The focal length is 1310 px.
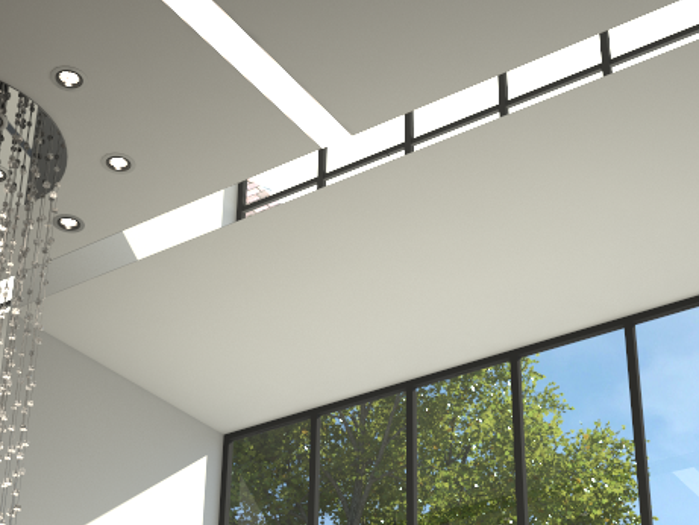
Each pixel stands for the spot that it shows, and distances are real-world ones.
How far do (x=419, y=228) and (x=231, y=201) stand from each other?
115cm

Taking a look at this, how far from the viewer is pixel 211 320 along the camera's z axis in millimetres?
9027

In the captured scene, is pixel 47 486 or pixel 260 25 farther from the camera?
pixel 47 486

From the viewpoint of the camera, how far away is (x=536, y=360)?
9178 millimetres

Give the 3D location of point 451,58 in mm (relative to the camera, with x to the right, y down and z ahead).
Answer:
(514, -1007, 6809)

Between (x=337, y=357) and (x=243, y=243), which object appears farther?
(x=337, y=357)

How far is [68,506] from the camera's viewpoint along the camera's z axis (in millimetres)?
8815

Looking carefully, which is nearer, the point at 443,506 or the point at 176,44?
the point at 176,44

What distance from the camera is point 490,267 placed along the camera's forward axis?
8.41 metres

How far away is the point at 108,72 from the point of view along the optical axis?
22.8 ft

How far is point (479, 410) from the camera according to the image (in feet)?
30.3

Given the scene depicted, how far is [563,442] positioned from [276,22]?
3635mm

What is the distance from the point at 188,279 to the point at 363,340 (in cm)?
137

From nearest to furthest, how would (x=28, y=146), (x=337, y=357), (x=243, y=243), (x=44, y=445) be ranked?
(x=28, y=146) < (x=243, y=243) < (x=44, y=445) < (x=337, y=357)

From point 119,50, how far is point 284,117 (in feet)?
3.10

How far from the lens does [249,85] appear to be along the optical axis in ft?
23.0

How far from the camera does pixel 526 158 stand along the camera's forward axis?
7475mm

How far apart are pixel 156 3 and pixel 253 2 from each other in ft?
1.53

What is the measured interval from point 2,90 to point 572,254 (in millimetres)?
3530

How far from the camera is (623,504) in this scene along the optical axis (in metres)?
8.24

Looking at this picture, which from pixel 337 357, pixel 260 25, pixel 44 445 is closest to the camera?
pixel 260 25

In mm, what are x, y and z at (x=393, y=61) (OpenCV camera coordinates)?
(225, -995, 6834)

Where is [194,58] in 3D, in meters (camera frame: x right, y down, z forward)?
(-0.78, -1.01, 6.84)
